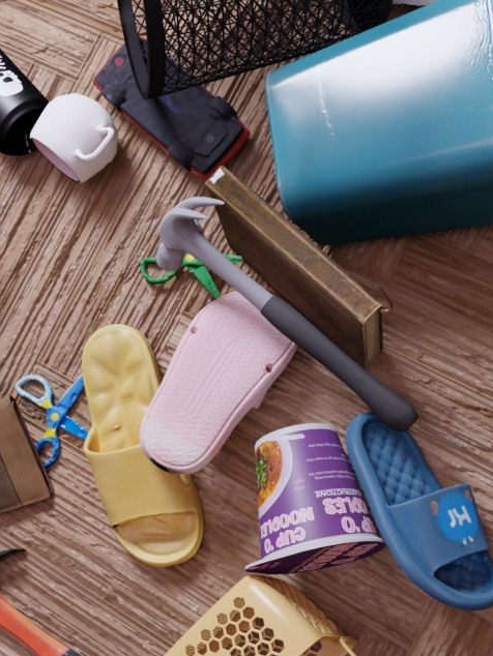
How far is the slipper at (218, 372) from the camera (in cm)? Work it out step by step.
Edges: (260, 312), (154, 463)
Actual size across the line of sight ≈ 18.6 cm
Size in the image = √((260 - 154)² + (463 - 312)²) = 184 px
Focal length ≈ 950 px
Distance from the camera = focal length × actual size / size in the image = 950 × 18.6 / 184 = 96.0 cm
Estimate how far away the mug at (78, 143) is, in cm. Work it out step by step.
Edges: (47, 104), (107, 164)
Actual size across the line of sight ≈ 9.3 cm
Size in the image = √((107 - 47)² + (164 - 104)²) = 85 px
Distance from the camera = focal length × actual size / size in the image = 950 × 9.3 / 85 = 103.9 cm
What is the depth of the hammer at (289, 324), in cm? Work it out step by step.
Edges: (159, 234), (416, 413)
Actual size across the line of sight ≈ 29.8 cm
Size in the image = √((416 - 159)² + (413 - 234)²) = 313 px
Distance from the camera = focal length × actual size / size in the image = 950 × 29.8 / 313 = 90.4 cm
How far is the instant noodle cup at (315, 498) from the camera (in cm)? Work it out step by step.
Edges: (312, 422), (312, 571)
Actual size across the line of sight ≈ 14.3 cm
Size in the image = 571 - 422 = 149 px
Distance from the camera = focal length × actual size / size in the image = 950 × 14.3 / 149 = 91.2 cm
